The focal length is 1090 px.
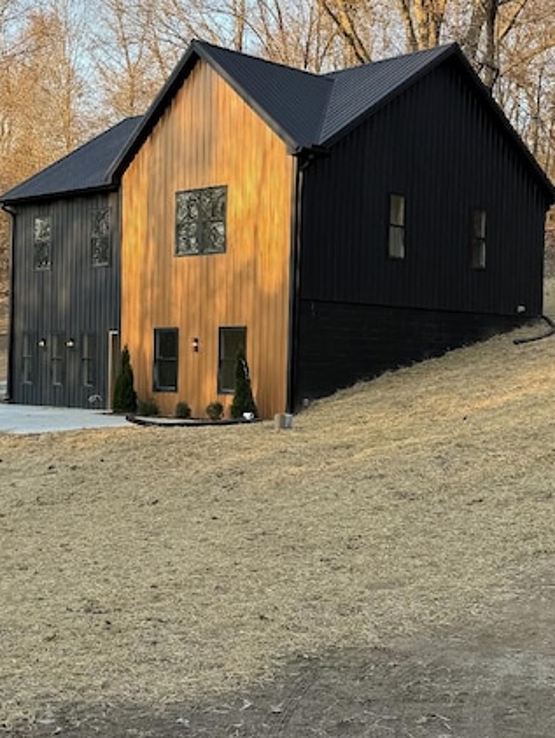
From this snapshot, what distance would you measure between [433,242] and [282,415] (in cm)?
557

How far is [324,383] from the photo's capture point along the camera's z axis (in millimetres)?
18916

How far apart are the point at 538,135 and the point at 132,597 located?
36.5 meters

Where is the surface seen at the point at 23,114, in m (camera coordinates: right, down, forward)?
(-10.14, -10.17, 43.32)

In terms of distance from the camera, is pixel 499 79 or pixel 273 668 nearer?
pixel 273 668

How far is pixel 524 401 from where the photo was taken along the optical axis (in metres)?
15.8

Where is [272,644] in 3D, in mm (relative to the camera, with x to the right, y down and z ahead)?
(-36, 1803, 7116)

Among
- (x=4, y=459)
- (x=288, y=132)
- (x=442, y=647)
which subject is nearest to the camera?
(x=442, y=647)

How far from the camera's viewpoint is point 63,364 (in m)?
23.6

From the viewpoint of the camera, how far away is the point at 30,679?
6.47m

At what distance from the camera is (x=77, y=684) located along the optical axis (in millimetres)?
6384

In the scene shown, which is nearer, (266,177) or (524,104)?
(266,177)

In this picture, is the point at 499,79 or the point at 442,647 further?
the point at 499,79

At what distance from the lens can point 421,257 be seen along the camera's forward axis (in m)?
20.7

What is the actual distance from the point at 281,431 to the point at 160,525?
18.9 feet

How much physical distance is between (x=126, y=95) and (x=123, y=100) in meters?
0.26

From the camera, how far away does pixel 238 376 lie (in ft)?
61.4

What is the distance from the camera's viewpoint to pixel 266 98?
19.2 metres

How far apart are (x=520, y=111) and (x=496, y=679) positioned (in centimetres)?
3840

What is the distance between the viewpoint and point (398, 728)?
564cm

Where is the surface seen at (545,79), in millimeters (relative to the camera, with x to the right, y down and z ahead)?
(9314, -10087, 38241)

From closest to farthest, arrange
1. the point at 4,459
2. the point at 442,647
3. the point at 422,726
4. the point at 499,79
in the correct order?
the point at 422,726
the point at 442,647
the point at 4,459
the point at 499,79

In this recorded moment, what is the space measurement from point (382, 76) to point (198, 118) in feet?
12.0
